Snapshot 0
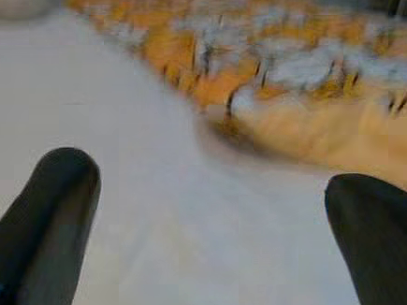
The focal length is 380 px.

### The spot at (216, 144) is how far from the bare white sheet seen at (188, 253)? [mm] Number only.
199

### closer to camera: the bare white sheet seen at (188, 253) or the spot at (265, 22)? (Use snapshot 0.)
bare white sheet seen at (188, 253)

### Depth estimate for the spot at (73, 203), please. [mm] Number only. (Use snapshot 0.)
83

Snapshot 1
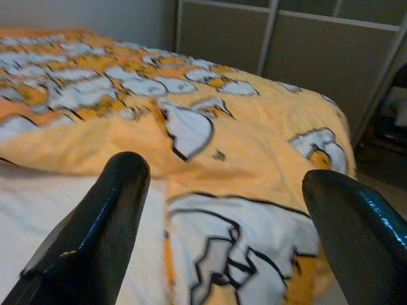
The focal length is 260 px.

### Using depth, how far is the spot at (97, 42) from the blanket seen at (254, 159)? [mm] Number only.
949

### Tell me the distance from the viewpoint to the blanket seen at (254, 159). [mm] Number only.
394

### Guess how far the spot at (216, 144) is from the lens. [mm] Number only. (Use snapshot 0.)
502

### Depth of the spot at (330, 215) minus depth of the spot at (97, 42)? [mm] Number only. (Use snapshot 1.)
-959

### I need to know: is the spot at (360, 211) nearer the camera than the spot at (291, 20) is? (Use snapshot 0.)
yes

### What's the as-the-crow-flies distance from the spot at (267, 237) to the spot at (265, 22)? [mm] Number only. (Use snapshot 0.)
879

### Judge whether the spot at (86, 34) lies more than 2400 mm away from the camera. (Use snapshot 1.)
no

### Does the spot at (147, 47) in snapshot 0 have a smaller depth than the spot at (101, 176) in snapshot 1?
no

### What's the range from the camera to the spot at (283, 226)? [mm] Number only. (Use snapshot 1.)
338

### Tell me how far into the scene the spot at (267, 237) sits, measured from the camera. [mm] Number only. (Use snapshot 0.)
357

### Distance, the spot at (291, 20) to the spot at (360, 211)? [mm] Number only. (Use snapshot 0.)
1128

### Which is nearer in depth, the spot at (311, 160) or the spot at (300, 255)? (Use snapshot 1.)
spot at (300, 255)

